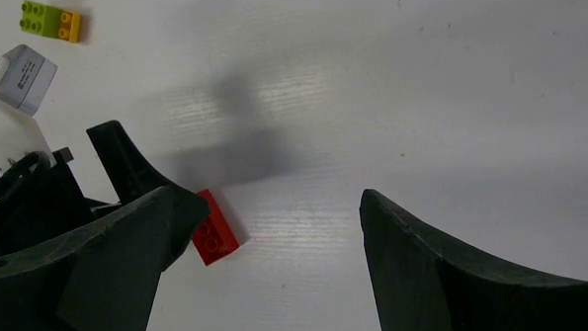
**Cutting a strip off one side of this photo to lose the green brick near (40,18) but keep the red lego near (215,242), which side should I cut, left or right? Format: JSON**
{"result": "left"}

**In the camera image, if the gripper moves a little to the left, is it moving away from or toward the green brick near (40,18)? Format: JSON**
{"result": "toward"}

